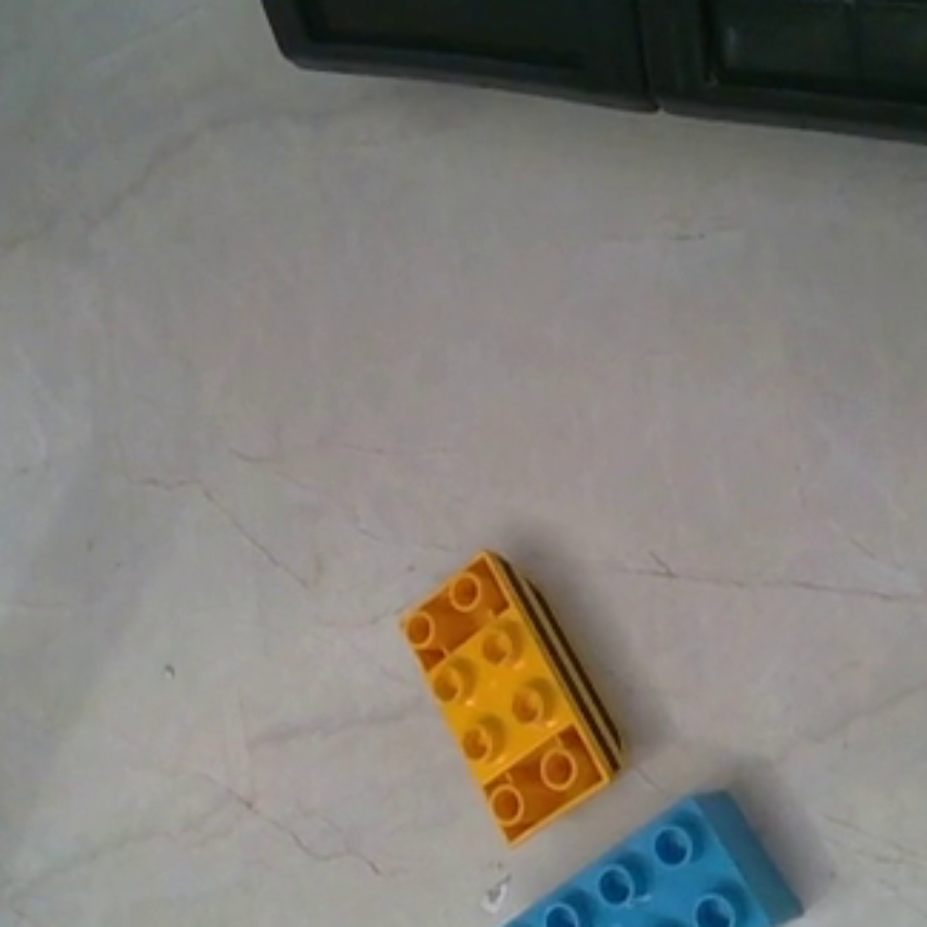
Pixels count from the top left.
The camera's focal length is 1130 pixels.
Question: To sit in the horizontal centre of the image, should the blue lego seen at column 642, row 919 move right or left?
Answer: Left

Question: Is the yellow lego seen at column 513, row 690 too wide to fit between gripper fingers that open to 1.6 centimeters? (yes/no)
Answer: Yes

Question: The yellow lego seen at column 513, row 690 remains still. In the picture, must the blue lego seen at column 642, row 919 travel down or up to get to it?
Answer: Up

